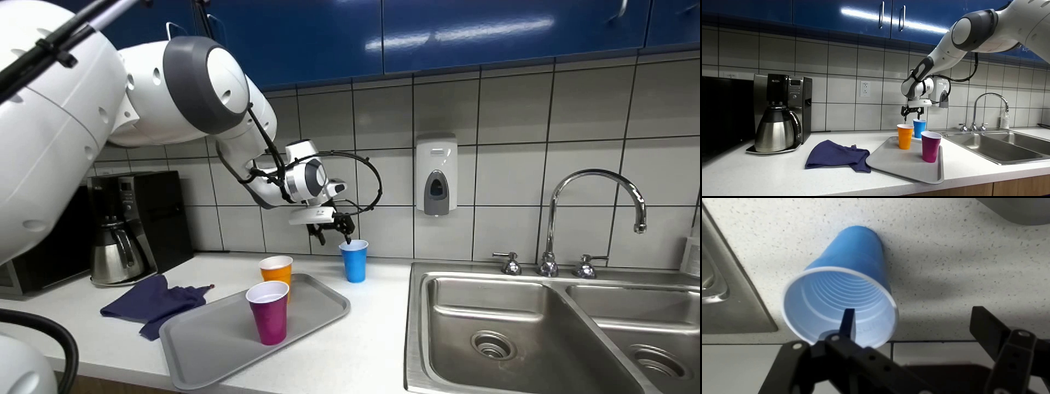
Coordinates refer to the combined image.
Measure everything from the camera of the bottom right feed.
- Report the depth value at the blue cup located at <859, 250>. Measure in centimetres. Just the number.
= 17.9
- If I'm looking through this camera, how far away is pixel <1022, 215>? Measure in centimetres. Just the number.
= 20.5
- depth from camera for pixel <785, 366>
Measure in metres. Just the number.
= 0.092
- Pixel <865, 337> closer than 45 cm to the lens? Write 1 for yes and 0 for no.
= 1
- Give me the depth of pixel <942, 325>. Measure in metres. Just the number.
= 0.334
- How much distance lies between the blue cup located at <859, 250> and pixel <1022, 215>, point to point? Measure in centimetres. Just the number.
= 16.1
